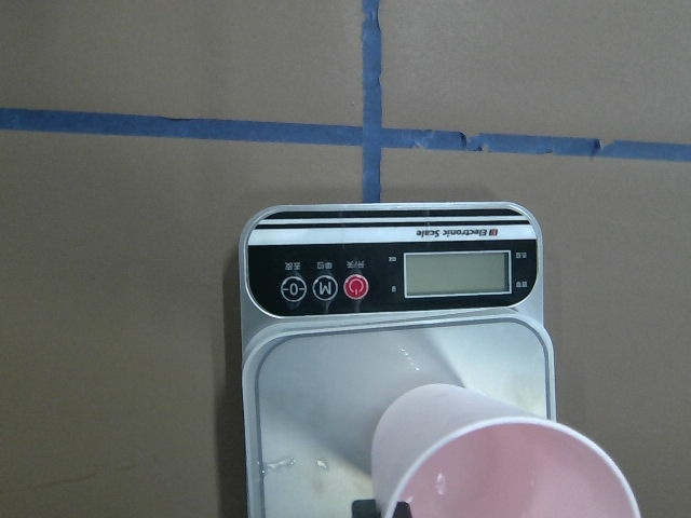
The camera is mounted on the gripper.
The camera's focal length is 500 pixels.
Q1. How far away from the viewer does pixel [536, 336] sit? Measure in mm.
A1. 239

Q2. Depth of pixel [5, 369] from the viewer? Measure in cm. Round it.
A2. 23

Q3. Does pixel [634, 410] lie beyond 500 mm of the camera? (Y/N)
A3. N

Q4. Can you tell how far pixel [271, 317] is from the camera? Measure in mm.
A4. 232

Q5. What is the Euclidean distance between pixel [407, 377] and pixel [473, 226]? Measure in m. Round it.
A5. 0.08

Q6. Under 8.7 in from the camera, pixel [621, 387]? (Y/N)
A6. N

